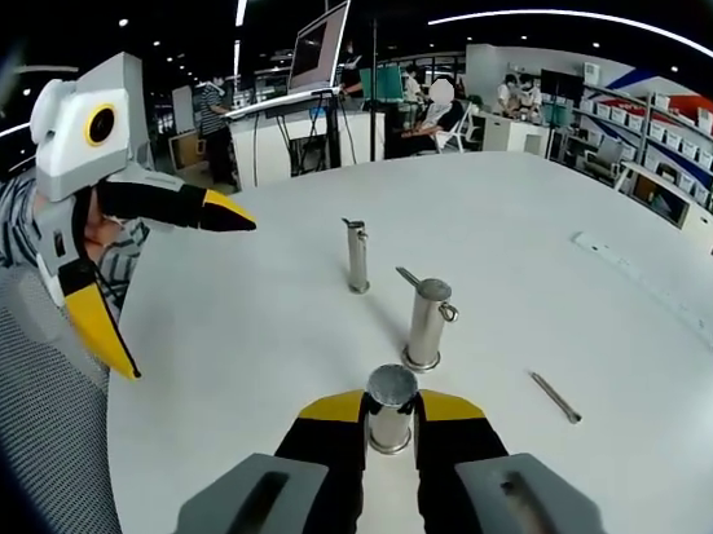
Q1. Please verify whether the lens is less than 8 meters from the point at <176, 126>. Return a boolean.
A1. true

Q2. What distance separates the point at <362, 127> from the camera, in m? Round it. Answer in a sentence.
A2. Its depth is about 1.9 meters.

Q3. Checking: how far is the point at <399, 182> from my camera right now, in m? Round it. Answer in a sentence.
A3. It's about 0.5 meters away.

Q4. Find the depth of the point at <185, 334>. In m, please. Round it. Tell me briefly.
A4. Estimated at 0.2 meters.

